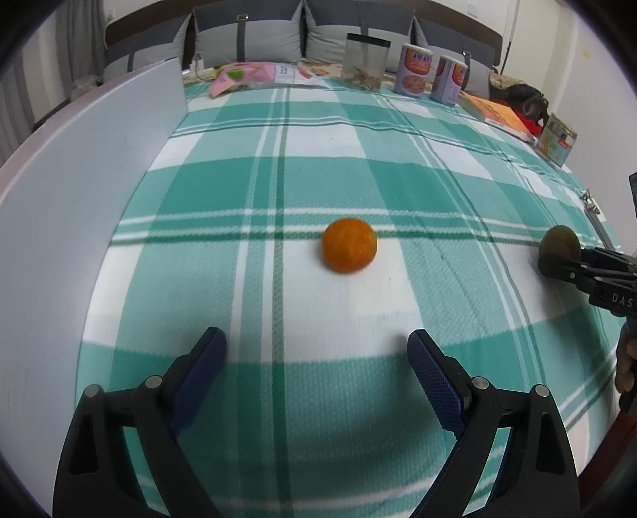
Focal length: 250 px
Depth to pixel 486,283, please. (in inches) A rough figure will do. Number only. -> 6
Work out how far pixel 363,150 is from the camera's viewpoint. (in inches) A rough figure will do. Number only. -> 9
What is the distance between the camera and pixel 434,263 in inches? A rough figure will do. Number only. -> 6
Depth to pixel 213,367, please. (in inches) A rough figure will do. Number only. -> 4
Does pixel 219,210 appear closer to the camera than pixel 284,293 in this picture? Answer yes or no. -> No.
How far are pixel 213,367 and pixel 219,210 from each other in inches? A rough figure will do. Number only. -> 4
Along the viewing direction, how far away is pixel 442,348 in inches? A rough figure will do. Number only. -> 5
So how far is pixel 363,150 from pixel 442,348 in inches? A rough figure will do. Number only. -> 8
